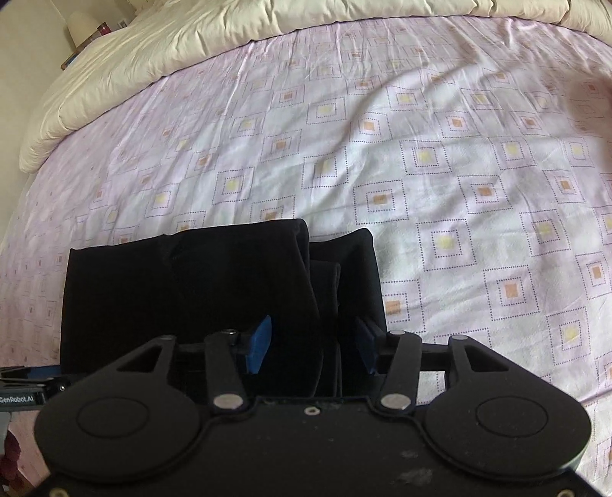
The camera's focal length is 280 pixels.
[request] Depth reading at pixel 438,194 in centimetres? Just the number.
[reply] 21
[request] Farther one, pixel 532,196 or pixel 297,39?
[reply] pixel 297,39
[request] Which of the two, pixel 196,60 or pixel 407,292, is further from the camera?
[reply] pixel 196,60
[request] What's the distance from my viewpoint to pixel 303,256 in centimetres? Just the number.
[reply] 15
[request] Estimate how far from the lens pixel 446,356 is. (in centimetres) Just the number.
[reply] 8
